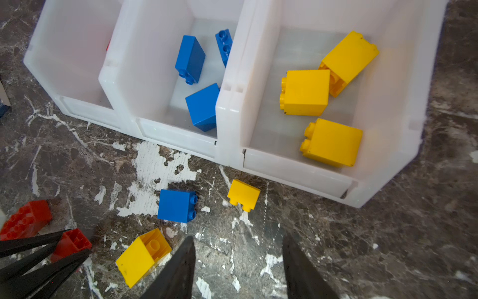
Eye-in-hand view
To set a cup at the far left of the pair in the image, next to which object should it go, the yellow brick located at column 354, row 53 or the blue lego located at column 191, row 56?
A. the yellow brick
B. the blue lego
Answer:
B
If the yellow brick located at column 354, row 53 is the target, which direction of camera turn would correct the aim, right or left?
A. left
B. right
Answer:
B
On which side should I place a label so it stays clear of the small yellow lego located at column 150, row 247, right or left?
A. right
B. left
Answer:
A
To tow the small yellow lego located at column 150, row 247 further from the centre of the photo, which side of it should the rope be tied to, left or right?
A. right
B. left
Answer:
B
